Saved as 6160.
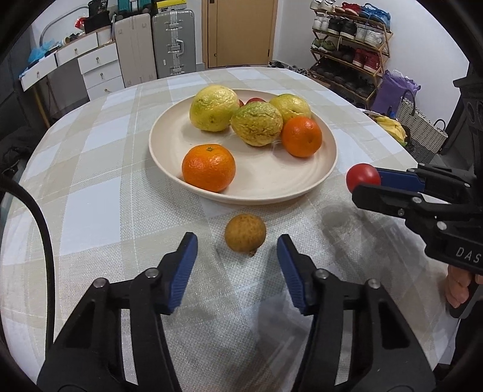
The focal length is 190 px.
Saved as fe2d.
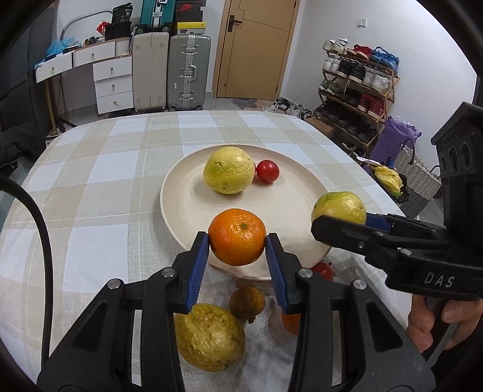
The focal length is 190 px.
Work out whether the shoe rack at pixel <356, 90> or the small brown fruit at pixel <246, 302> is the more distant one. The shoe rack.
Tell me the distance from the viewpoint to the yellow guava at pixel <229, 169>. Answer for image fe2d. 22.3 cm.
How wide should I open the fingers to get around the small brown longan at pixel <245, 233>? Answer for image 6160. 3.1 cm.
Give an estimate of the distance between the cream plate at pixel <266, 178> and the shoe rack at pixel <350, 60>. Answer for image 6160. 196.7 cm.
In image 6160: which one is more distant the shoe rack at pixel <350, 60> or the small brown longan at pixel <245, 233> The shoe rack.
